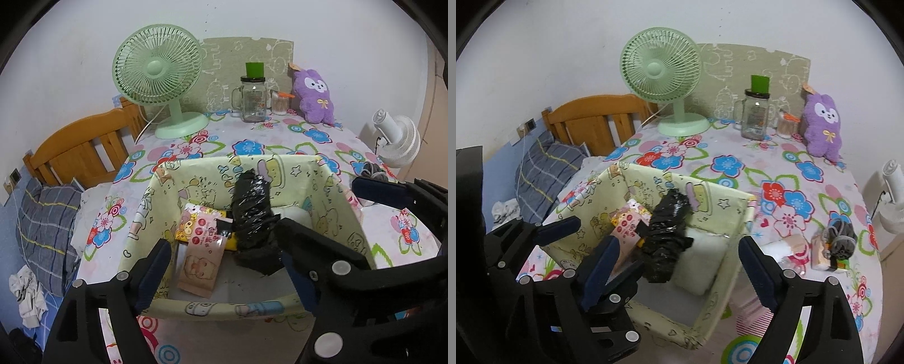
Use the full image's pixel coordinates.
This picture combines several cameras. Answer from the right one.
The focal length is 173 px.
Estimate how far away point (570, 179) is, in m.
0.735
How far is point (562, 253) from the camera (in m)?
0.139
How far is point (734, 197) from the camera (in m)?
0.174
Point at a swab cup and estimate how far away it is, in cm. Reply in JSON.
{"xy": [785, 126], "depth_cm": 42.8}
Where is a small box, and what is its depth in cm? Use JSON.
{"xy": [819, 254], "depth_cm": 17.0}
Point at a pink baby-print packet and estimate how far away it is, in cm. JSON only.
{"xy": [626, 232], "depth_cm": 21.3}
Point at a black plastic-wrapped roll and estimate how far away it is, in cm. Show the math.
Pixel: (666, 235)
Opposite edges: (647, 226), (686, 250)
Size in pixels = √((686 - 647)² + (250 - 226)²) = 46 px
True size ≈ 5.2 cm
Depth = focal length · true size / size in pixels = 173 · 5.2 / 46 = 19.6 cm
